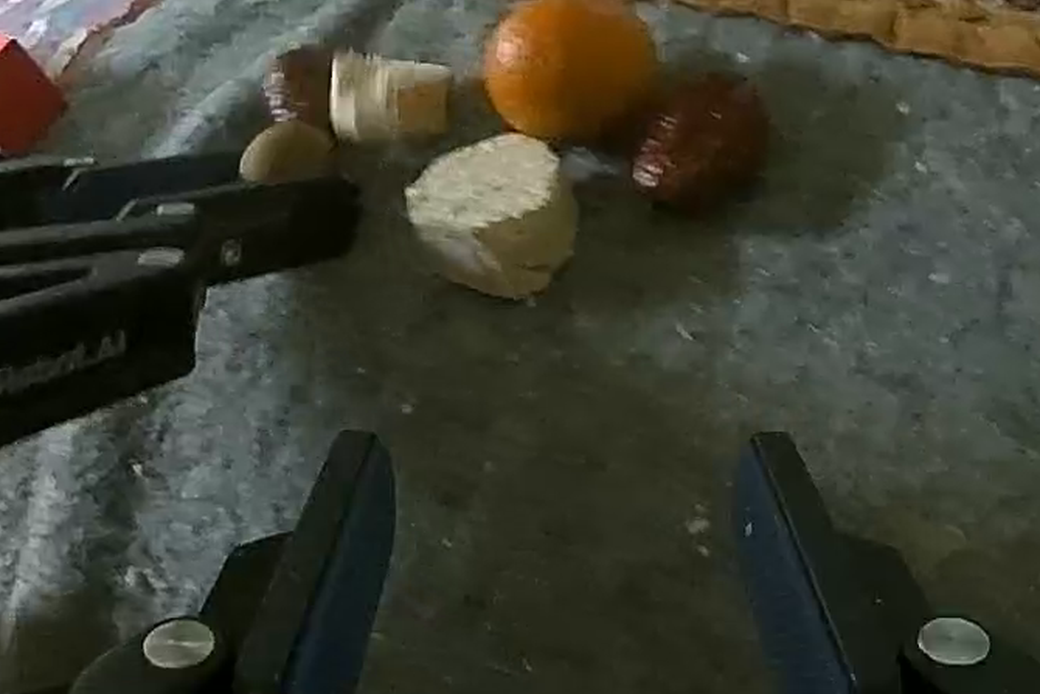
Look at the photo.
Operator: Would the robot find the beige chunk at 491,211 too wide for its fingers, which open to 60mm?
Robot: No
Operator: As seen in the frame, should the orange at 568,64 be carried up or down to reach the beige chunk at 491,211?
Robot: Down
